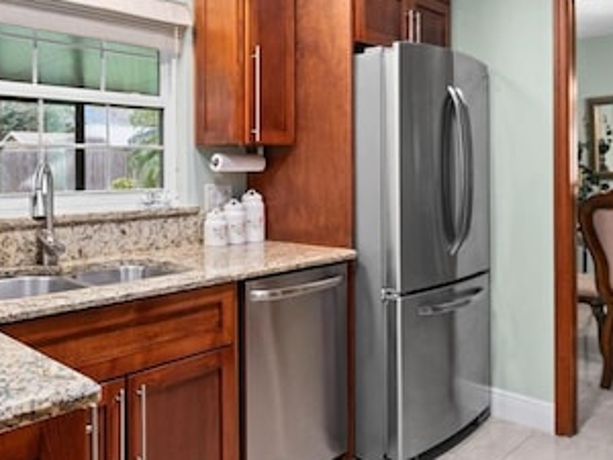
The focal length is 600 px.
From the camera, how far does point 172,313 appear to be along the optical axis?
1.85 metres

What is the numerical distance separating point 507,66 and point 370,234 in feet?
4.16

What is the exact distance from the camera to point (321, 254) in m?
2.50

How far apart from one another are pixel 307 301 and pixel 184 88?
3.78 feet

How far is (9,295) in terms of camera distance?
198 centimetres

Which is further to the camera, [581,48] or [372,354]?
[581,48]

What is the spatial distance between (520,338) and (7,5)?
282 centimetres

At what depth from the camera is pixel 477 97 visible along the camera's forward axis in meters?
3.06

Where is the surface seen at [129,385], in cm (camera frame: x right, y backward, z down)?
(-53, -173, 46)

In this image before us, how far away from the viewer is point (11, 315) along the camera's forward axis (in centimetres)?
139

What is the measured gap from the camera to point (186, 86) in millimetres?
2728

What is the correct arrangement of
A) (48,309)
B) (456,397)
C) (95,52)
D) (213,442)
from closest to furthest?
(48,309) → (213,442) → (95,52) → (456,397)

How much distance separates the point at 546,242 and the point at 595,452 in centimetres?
95

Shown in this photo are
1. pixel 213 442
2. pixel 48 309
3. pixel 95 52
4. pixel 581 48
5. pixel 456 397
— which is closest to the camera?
pixel 48 309

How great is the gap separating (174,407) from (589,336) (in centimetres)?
398

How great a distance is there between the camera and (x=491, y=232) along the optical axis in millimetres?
3308

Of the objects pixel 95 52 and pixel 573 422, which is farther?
pixel 573 422

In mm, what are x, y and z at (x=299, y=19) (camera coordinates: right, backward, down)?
(-47, -2787, -990)

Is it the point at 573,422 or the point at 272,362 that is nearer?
the point at 272,362

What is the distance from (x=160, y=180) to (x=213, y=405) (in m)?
1.15

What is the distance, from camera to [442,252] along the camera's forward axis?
278cm

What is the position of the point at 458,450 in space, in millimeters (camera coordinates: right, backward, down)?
(655, -2872, 984)

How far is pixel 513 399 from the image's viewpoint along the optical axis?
325cm
